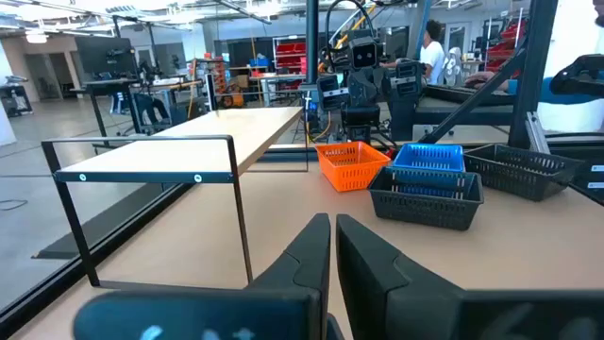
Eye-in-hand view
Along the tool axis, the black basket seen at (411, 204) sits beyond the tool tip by 343mm.
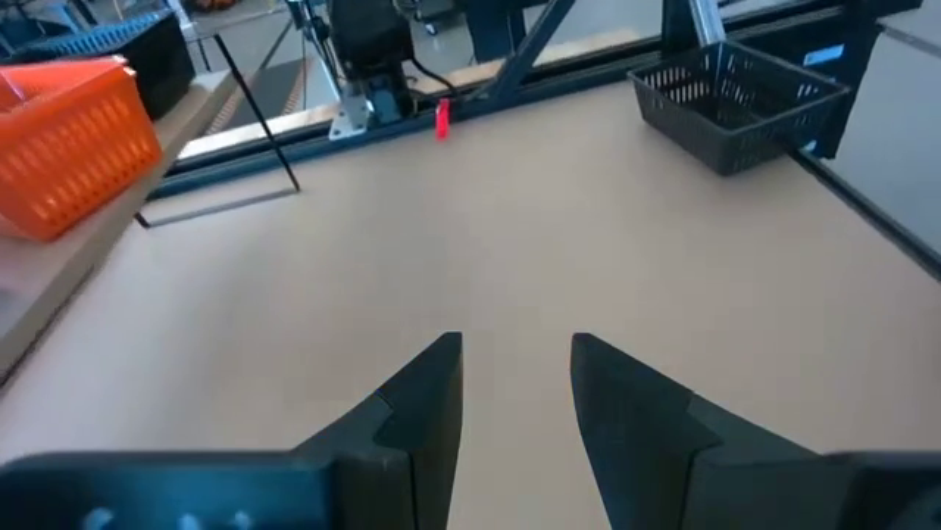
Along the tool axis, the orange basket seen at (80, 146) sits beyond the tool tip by 191mm.
